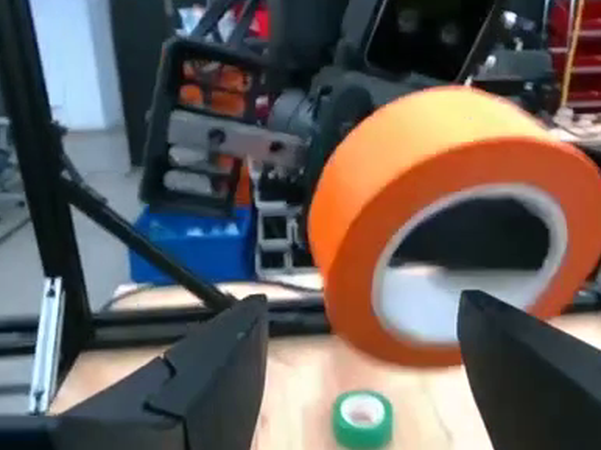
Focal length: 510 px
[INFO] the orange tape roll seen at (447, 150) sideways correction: 1.4 centimetres to the right
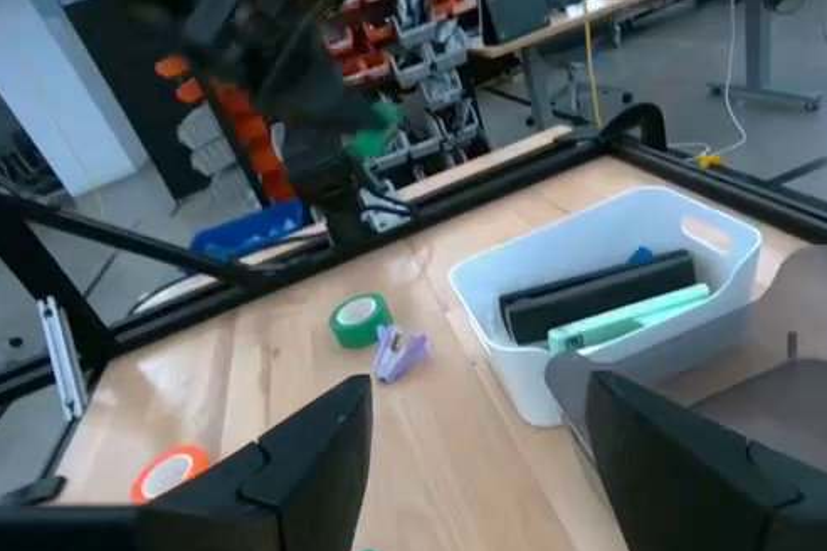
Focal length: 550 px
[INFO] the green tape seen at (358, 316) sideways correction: 7.8 centimetres to the left
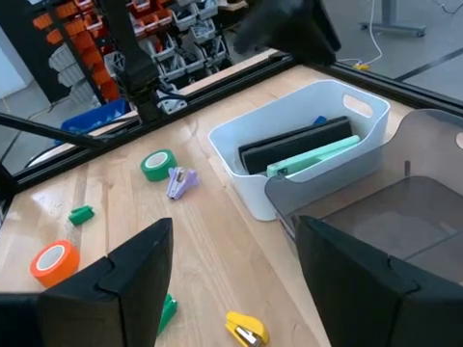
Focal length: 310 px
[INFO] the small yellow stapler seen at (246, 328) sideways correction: 2.6 centimetres to the right
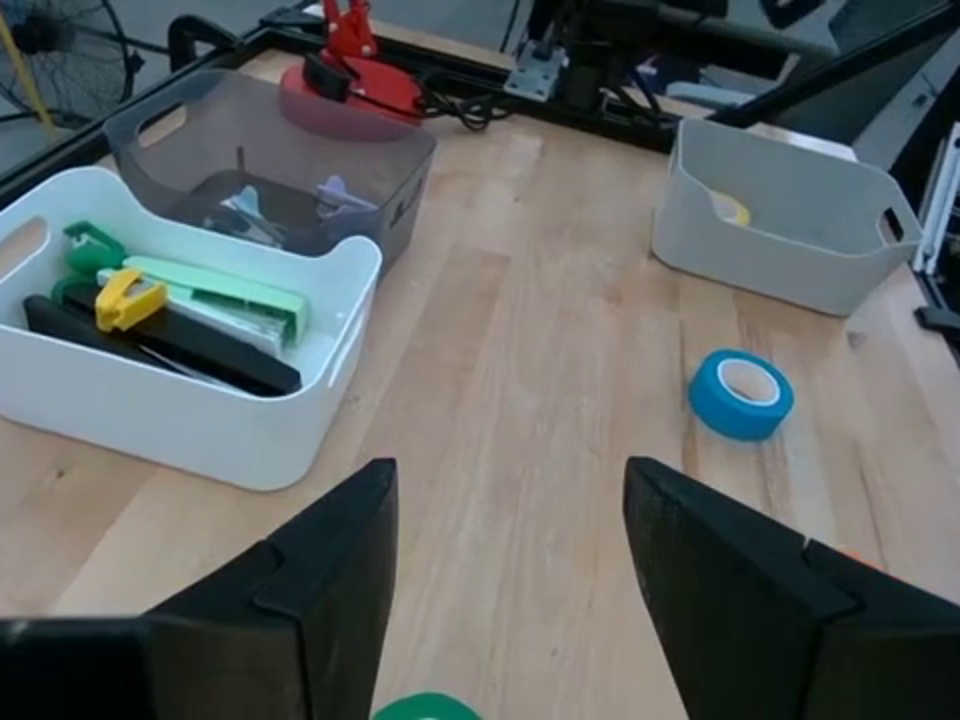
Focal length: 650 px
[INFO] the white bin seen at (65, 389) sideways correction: 19.2 centimetres to the left
